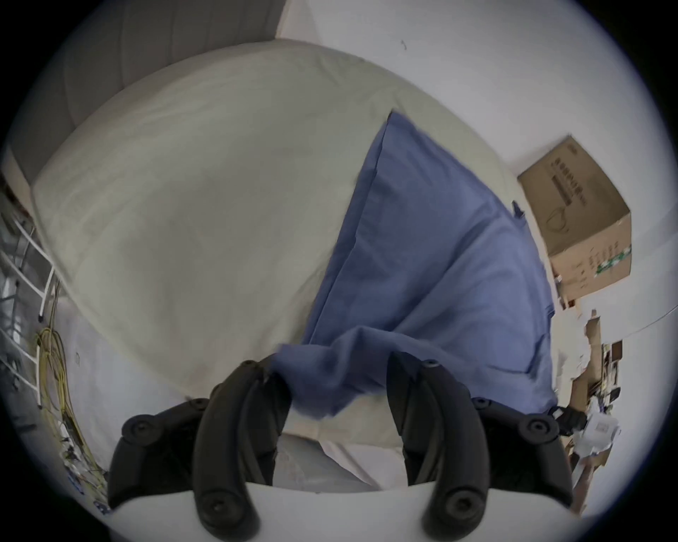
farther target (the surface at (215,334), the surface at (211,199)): The surface at (211,199).
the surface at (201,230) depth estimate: 12.3cm.
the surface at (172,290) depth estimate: 10.4cm.
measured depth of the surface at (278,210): 15.0cm.
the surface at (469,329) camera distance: 18.6cm.
